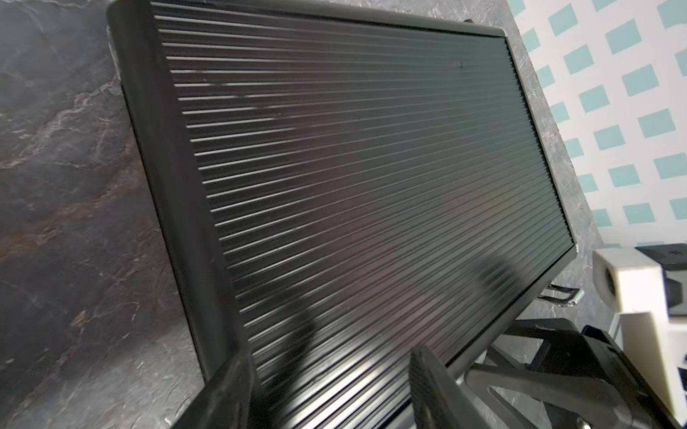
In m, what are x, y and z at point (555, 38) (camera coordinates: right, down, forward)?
(0.329, -0.258, 0.456)

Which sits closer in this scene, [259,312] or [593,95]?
[259,312]

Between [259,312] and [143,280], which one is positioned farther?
[143,280]

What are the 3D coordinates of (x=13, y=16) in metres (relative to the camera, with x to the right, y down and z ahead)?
(-0.157, -0.088, 0.125)

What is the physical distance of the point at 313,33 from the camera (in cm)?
14.8

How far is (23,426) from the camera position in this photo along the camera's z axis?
0.111 meters

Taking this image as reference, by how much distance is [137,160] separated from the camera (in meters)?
0.145

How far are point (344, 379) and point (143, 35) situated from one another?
0.150 metres

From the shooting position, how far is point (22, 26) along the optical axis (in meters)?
0.127

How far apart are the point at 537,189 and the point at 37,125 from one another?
338 millimetres

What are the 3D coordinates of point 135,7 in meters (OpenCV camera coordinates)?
(-0.080, -0.074, 0.103)

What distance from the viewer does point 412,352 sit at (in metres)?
0.097

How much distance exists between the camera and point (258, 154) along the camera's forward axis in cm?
12.2

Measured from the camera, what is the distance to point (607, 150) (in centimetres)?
46.5

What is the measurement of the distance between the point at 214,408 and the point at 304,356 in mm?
50

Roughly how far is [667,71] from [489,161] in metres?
0.381

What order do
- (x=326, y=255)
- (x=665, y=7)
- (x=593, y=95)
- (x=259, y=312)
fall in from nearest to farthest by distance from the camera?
1. (x=259, y=312)
2. (x=326, y=255)
3. (x=665, y=7)
4. (x=593, y=95)

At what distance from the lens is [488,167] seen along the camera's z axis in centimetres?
21.9

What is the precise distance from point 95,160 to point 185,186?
7.5 cm

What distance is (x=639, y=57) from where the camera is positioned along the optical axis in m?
0.402

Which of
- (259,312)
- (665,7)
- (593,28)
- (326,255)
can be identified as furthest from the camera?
(593,28)

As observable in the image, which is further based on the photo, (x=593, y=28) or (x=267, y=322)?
(x=593, y=28)
